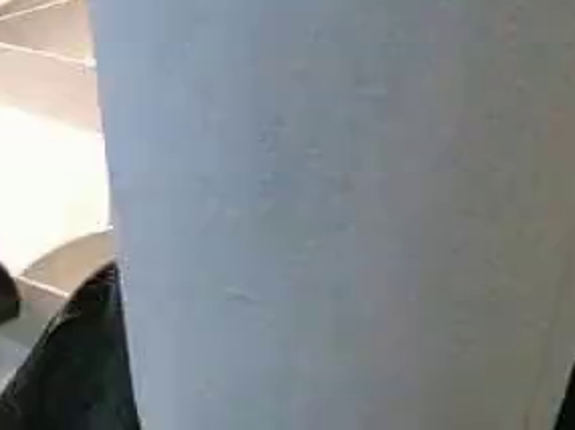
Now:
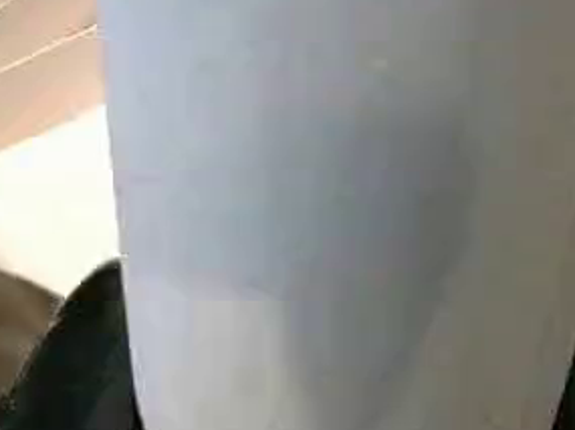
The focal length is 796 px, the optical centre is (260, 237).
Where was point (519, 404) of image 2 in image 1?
on the gripper
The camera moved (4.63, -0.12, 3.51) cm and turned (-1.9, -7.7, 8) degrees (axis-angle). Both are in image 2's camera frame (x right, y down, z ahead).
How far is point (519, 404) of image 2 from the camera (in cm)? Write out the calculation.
In image 1: it moves with the camera, so can't triangulate
Depth ≈ 6.2 cm
